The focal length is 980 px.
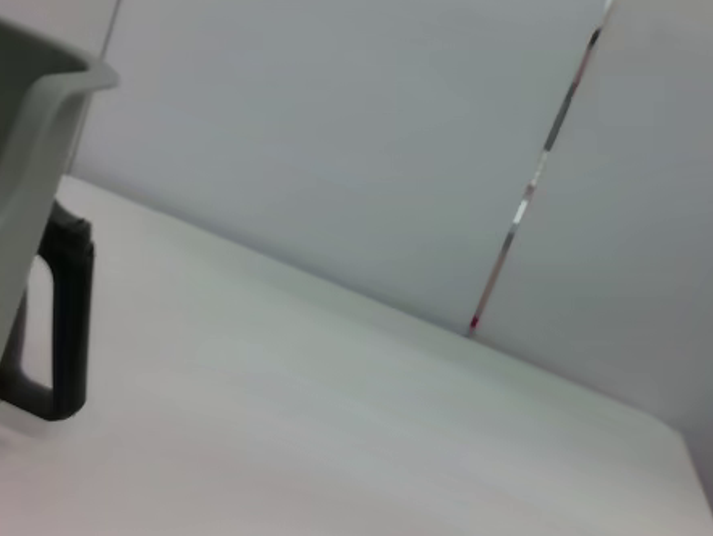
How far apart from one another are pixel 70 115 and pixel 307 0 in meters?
0.566

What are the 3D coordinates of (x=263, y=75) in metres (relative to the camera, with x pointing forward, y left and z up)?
(0.826, 0.078, 0.163)

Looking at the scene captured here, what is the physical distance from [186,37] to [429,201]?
0.818ft

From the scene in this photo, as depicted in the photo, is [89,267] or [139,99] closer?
[89,267]

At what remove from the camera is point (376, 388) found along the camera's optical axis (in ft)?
2.139

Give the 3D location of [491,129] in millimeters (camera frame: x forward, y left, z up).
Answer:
(801, -110, 113)

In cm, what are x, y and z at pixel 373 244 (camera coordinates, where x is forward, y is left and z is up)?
(84.0, -1.5, 2.0)

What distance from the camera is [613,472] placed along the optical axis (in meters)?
0.669

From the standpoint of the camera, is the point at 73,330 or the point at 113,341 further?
the point at 113,341

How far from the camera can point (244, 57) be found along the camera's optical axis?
826mm

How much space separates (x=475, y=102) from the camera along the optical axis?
2.620ft

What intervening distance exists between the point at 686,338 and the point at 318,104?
0.359 meters

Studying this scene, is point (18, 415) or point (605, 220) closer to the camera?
point (18, 415)

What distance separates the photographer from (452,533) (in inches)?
20.08

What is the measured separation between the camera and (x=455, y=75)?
2.614ft

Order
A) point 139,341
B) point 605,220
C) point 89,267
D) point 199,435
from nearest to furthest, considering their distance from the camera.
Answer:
point 89,267 → point 199,435 → point 139,341 → point 605,220

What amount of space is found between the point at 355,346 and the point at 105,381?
229 millimetres

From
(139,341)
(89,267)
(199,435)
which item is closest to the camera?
(89,267)

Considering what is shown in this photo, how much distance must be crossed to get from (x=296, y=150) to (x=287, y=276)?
111mm

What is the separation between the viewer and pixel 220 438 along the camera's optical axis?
51.5 cm

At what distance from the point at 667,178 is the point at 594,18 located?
5.48 inches

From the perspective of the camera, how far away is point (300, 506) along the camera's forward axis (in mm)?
481

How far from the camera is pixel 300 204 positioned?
2.772ft
